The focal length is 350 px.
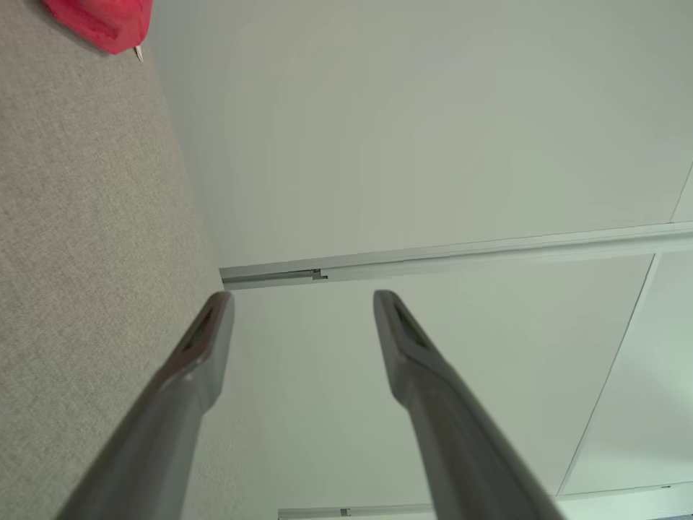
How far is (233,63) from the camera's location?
0.584 m

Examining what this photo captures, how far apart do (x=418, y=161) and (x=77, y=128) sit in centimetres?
59.5

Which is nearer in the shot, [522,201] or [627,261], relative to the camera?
[522,201]

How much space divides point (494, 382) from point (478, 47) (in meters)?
0.822

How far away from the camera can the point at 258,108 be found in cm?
62.2

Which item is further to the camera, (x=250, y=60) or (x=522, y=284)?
(x=522, y=284)

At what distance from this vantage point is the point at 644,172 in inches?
29.48

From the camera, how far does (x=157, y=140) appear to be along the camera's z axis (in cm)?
30.2

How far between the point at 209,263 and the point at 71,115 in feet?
0.813

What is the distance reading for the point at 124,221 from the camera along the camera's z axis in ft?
0.737

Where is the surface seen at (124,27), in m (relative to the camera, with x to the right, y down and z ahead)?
(-0.132, -0.139, 0.200)

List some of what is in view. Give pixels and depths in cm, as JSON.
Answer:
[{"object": "garment", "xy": [101, 19], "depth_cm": 18.2}]

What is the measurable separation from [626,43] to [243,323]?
3.002 feet

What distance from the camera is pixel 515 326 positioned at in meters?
0.918

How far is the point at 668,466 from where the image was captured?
1.307m

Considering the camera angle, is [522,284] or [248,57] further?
[522,284]

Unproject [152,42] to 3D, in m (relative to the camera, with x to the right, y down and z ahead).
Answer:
(-0.312, -0.354, 0.551)

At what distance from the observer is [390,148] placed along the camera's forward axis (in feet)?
2.234
